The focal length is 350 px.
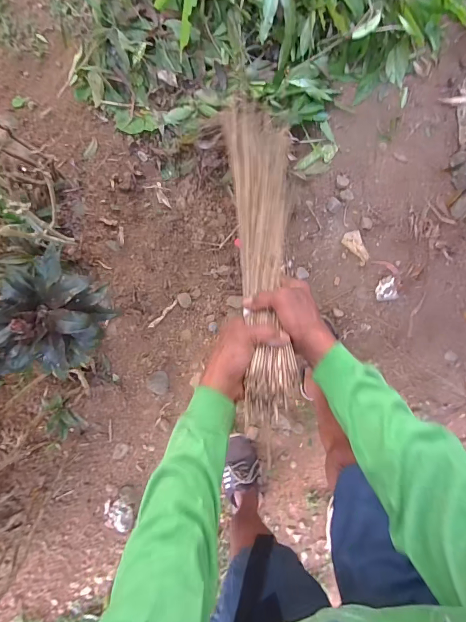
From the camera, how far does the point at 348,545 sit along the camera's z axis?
0.53 m

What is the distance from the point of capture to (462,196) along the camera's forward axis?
35.75 inches

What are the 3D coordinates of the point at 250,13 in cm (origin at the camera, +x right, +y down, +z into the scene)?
(4.5, -73.2, 79.2)

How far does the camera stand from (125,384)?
45.82 inches

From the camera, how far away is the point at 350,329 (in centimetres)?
105.0

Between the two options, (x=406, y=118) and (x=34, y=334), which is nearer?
(x=34, y=334)

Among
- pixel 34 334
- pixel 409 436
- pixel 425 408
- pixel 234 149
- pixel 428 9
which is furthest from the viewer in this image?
pixel 425 408

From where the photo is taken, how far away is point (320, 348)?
1.357 ft

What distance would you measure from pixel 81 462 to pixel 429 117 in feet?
4.87

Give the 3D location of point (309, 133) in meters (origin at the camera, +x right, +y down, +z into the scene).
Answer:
(0.225, -0.516, 0.949)

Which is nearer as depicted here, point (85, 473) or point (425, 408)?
point (425, 408)

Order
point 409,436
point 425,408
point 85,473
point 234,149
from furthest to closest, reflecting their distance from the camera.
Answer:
point 85,473 > point 425,408 > point 234,149 > point 409,436

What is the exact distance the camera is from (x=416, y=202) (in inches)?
37.80

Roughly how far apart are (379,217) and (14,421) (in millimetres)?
1273

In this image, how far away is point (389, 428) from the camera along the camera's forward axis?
36.0 centimetres

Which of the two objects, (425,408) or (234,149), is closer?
(234,149)

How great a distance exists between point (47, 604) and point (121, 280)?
3.601 ft

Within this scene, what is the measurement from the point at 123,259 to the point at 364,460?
0.93 metres

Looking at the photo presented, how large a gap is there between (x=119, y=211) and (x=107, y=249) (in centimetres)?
12.6

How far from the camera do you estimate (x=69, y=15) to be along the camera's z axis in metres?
1.01

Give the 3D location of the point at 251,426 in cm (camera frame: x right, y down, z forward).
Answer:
(6.5, 35.9, 113.3)

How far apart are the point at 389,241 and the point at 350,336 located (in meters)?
0.31

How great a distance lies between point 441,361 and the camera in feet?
3.33
